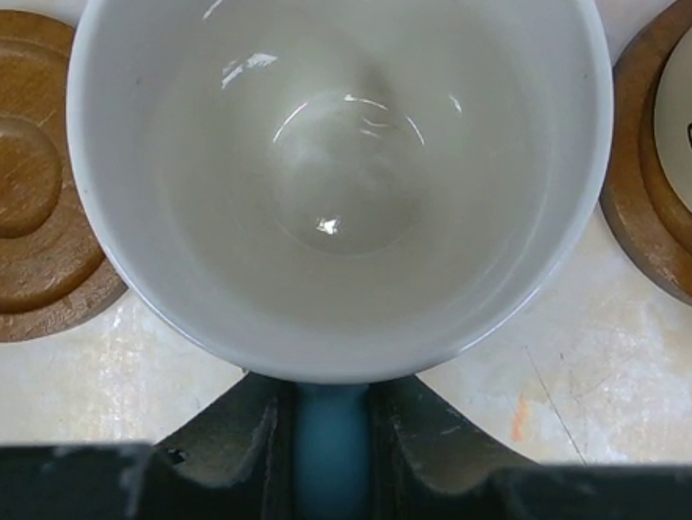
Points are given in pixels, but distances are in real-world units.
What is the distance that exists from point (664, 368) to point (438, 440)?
144 millimetres

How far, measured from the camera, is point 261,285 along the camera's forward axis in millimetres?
123

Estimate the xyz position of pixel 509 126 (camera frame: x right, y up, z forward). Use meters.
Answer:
(0.032, 0.026, 0.119)

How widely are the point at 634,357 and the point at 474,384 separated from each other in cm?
5.1

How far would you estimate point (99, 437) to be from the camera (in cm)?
20.7

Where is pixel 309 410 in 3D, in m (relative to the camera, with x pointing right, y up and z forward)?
(-0.006, -0.025, 0.102)

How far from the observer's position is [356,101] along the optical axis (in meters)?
0.160

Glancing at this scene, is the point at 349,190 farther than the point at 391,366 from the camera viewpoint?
Yes

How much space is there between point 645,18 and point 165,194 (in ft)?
0.543

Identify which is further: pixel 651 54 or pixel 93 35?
pixel 651 54

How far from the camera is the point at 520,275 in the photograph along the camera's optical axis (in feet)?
0.317

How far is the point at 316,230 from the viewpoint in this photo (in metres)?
0.164

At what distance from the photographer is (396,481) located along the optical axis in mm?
62

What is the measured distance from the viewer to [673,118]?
0.562 ft

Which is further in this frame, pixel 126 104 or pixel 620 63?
pixel 620 63

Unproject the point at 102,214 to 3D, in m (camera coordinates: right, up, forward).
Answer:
(-0.036, 0.007, 0.091)

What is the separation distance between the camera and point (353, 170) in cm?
16.5

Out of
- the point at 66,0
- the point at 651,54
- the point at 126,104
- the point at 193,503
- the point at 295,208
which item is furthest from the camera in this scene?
the point at 66,0

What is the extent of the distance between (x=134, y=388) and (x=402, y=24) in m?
0.148

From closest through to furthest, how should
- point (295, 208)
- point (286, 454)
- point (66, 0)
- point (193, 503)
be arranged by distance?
point (193, 503), point (286, 454), point (295, 208), point (66, 0)

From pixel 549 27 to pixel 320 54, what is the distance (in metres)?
0.055

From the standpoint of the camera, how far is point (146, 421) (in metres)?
0.206

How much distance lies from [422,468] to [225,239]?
0.240 feet
